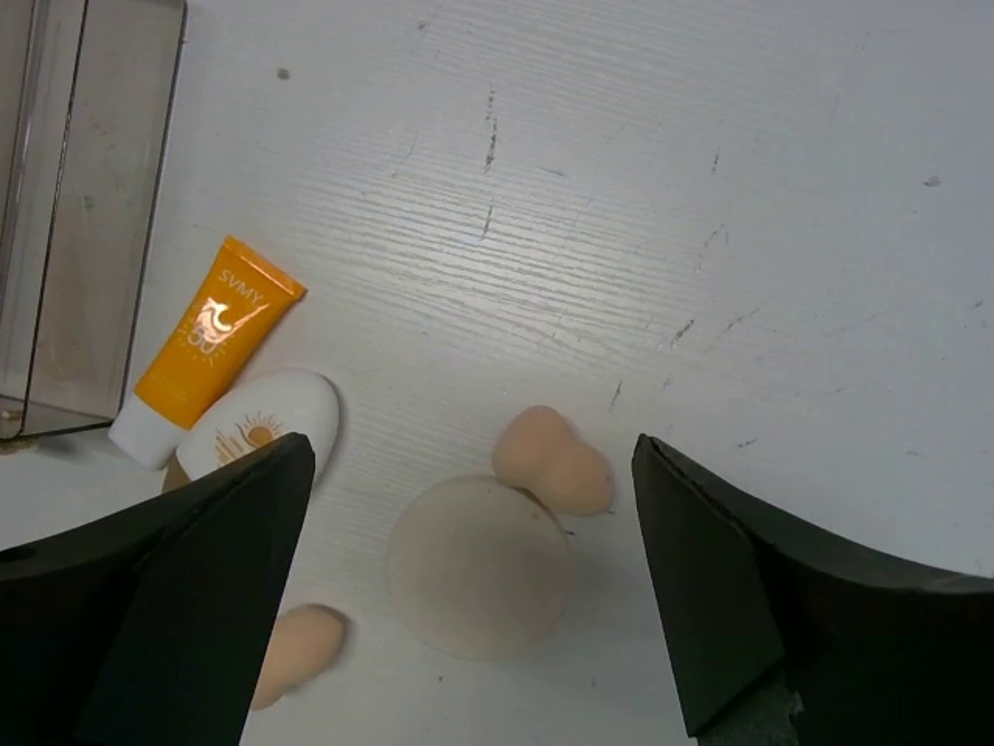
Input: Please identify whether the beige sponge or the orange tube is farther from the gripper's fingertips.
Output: orange tube
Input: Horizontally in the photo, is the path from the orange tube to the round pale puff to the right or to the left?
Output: right
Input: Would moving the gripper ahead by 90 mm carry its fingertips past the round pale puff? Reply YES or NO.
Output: YES
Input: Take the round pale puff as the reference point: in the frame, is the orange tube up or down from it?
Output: up
